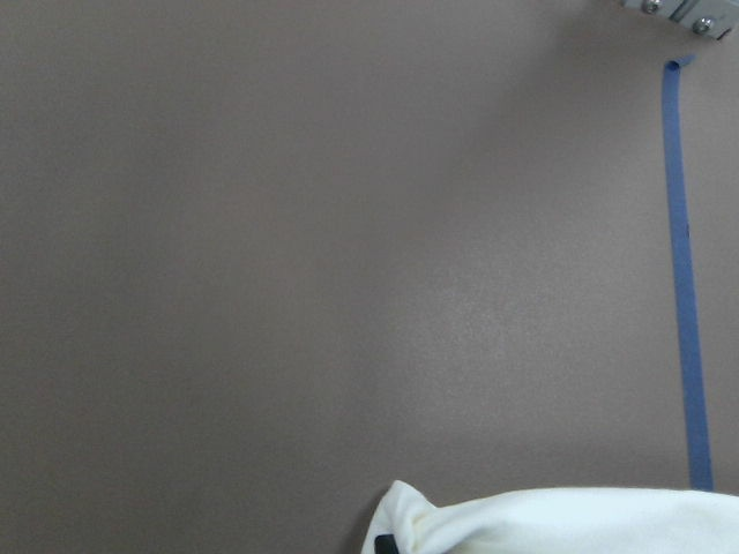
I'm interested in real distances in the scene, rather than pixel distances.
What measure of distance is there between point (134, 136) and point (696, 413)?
0.241 metres

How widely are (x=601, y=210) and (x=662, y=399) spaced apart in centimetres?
8.4

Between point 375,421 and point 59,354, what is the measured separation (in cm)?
10.1

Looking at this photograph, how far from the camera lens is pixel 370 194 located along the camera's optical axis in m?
0.215

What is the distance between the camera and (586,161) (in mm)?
250

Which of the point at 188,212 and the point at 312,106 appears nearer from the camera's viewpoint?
the point at 188,212

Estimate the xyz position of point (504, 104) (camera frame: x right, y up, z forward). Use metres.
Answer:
(0.063, 0.082, 0.252)

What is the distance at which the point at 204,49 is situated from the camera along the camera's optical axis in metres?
0.224

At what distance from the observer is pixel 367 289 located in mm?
198

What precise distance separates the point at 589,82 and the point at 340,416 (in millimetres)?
211

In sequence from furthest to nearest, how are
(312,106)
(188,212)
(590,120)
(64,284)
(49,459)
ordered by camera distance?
1. (590,120)
2. (312,106)
3. (188,212)
4. (64,284)
5. (49,459)

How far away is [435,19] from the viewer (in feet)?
0.866

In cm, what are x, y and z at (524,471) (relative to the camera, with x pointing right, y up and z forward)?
(5.3, -6.6, 18.4)

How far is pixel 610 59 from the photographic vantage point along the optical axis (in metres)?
0.283

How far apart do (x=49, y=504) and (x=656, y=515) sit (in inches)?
7.51

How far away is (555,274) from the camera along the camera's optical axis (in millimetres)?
220

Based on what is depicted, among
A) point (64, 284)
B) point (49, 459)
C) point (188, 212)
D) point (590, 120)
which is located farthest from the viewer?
point (590, 120)

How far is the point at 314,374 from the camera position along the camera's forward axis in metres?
0.181

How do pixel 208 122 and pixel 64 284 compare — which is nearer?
pixel 64 284

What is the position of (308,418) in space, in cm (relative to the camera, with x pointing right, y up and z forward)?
(-2.0, -4.5, 17.4)

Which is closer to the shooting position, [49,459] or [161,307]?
[49,459]

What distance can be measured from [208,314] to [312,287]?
37mm

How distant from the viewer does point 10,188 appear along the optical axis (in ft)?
0.597
